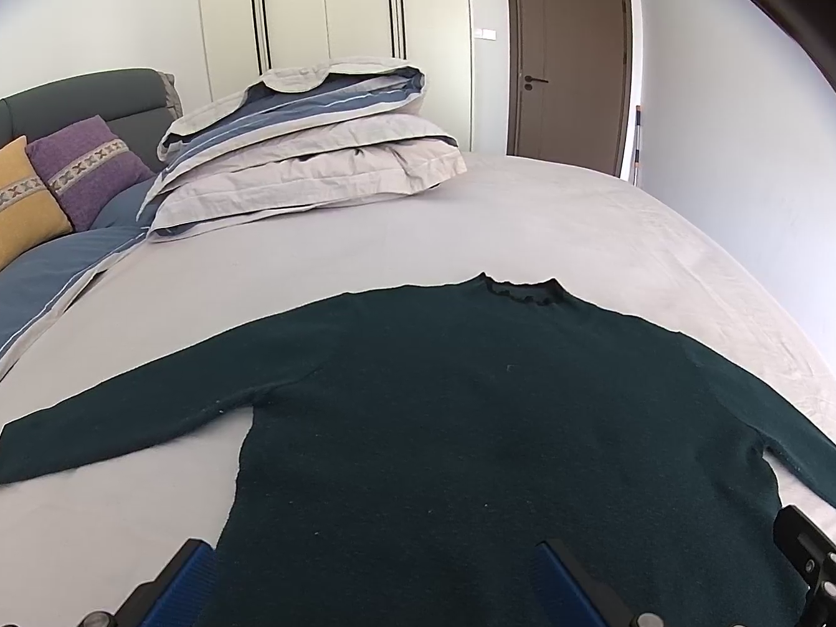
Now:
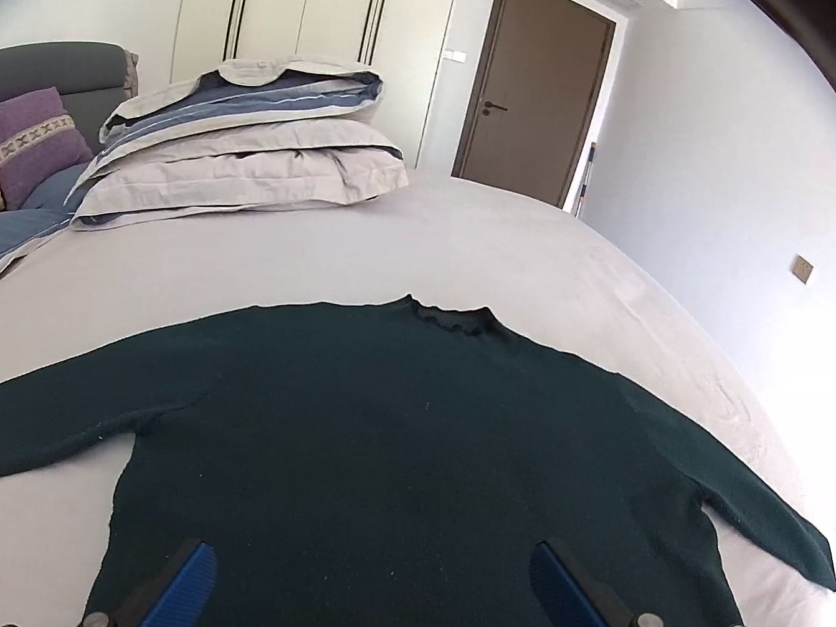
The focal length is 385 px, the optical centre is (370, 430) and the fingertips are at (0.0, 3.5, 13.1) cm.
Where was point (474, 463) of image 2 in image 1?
[555, 414]
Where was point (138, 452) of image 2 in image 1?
[259, 420]
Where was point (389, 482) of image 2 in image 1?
[483, 432]
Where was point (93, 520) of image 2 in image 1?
[222, 479]
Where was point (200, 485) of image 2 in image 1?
[320, 442]
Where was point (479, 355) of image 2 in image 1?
[552, 323]
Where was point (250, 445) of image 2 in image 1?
[361, 407]
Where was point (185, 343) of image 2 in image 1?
[289, 329]
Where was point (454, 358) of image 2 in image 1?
[529, 326]
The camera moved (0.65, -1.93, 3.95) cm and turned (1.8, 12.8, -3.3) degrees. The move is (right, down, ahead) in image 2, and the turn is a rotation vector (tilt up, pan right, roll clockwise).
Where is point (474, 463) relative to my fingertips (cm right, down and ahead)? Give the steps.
Same point in image 1: (555, 414)
Lens distortion: small
With the camera's turn undone = (555, 414) rotated by (-1.8, -12.8, 3.3) degrees = (458, 434)
Shift in y = 434 − 463 = -29 px
Pixels from centre = 434 − 430 = 4 px
Depth = (focal length × move down − pixels from centre × move ahead) ÷ shift = (385 × (-1.93) − 4 × 3.95) ÷ (-29) = (-743.05 − 15.8) ÷ (-29) = -758.85 ÷ (-29) = 26.2 cm
Right of the camera ≈ 7.3 cm
Down from the camera ≈ 2.4 cm
From the fingertips = (right, down, depth) − fingertips = (7.3, 2.4, 26.2) − (0.0, 3.5, 13.1) = (7.3, -1.1, 13.1) cm
Between the fingers? no
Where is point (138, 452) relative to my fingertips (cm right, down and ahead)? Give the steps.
Same point in image 1: (259, 420)
Lens distortion: too large to triangulate
Depth by eye ≈ 21.7 cm
Right of the camera ≈ -15.0 cm
Down from the camera ≈ 1.4 cm
From the fingertips = (right, down, depth) − fingertips = (-15.0, 1.4, 21.7) − (0.0, 3.5, 13.1) = (-15.0, -2.1, 8.6) cm
Between the fingers? no
